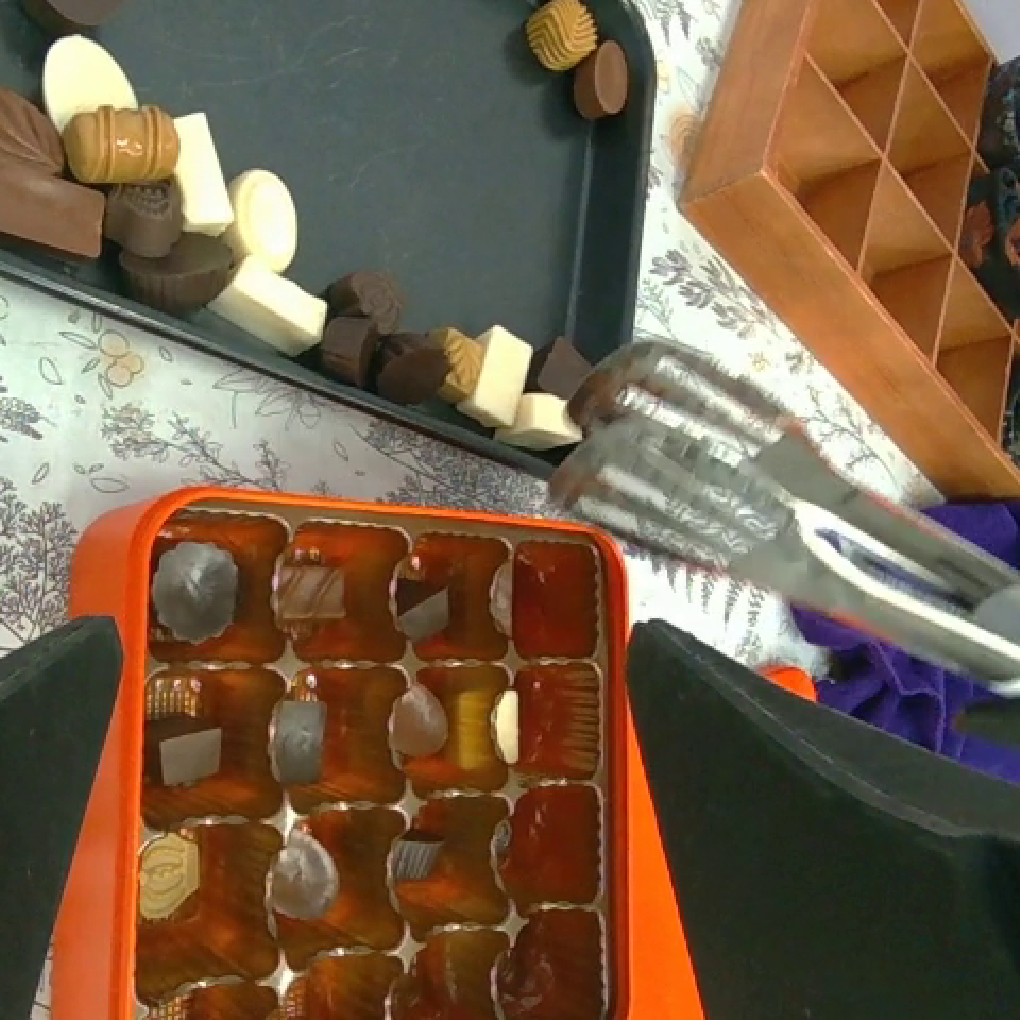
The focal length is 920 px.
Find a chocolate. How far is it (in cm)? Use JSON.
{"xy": [41, 211], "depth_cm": 26.4}
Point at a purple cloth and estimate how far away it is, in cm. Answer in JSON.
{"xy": [887, 689], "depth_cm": 49.1}
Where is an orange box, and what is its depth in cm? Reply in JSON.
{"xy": [109, 574], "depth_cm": 24.5}
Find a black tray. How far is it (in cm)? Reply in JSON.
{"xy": [466, 190], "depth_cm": 38.2}
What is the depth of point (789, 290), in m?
0.486
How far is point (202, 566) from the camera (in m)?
0.273
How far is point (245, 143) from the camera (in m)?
0.323
